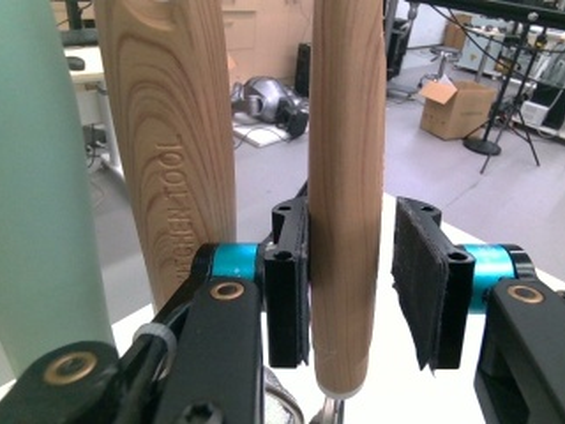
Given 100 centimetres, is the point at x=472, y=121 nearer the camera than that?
No

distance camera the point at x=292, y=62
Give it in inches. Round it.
131 inches

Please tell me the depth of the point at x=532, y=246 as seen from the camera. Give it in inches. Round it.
70 inches

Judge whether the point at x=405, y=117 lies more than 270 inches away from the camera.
No

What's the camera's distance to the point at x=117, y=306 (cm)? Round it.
131 centimetres

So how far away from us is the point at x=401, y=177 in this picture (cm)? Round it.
227 centimetres

